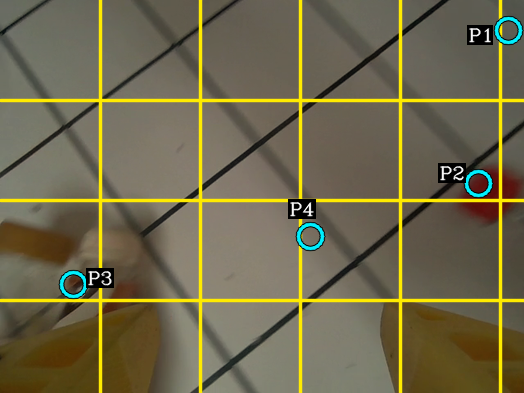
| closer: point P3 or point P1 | point P3 |
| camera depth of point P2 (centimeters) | 18 |
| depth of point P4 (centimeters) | 21 |
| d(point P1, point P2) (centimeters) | 12 |
